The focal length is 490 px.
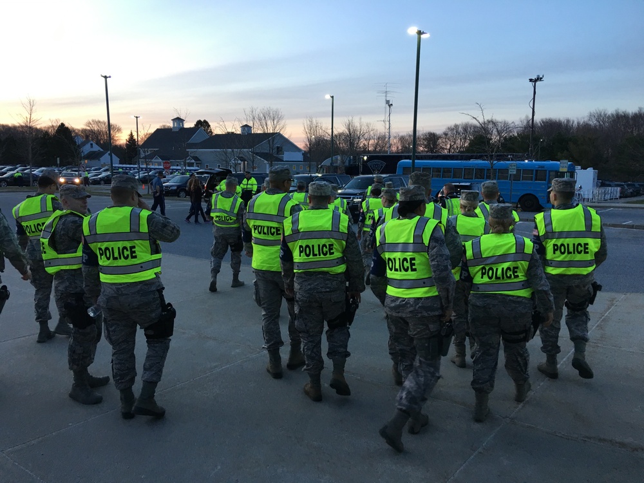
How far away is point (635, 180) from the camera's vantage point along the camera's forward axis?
53781 mm

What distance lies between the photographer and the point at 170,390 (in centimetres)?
469

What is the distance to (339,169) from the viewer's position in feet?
155

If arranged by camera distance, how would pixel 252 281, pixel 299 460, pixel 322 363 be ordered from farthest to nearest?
pixel 252 281
pixel 322 363
pixel 299 460

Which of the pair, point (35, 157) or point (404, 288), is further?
point (35, 157)

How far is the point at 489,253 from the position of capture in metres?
4.07

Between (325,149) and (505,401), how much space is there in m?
59.6

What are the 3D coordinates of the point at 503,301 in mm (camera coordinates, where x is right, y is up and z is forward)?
(1510, -494, 4062)

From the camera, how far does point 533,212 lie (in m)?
24.7

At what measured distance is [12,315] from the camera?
7.03 m

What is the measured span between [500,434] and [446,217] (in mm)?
2565

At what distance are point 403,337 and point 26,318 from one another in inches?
223

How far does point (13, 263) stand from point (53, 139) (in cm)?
7884

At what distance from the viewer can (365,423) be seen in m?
4.07

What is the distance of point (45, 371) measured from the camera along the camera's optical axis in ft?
16.8

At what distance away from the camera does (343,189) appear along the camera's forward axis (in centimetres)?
2030

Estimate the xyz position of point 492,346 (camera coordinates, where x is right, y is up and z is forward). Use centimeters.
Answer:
(142, -88, 409)

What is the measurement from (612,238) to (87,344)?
1567 centimetres

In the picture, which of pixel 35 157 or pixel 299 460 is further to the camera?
pixel 35 157

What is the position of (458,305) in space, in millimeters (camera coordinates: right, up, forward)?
(1473, -690, 5270)

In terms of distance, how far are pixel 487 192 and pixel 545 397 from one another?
2.37 metres

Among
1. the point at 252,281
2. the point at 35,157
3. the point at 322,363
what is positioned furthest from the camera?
the point at 35,157
